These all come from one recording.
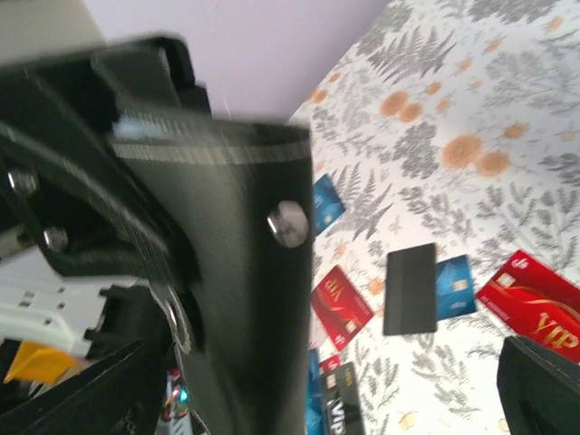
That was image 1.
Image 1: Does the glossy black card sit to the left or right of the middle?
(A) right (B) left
A
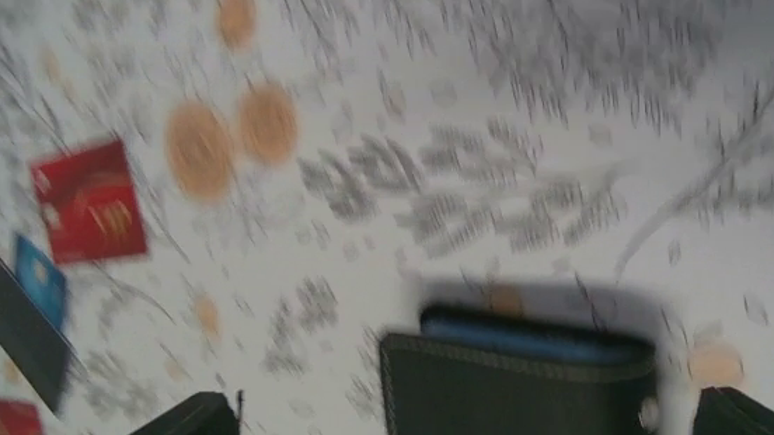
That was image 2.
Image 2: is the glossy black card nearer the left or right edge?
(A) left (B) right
A
